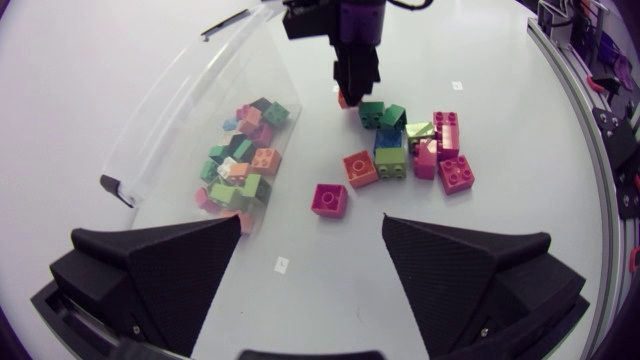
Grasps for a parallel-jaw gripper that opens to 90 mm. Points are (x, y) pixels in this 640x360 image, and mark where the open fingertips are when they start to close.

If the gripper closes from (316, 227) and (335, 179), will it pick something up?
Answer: Yes

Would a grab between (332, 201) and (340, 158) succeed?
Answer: No

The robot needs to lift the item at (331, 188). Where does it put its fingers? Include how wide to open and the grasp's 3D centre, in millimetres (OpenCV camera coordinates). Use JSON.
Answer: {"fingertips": [[322, 227], [339, 180]], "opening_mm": 60, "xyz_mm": [24, 46, 253]}

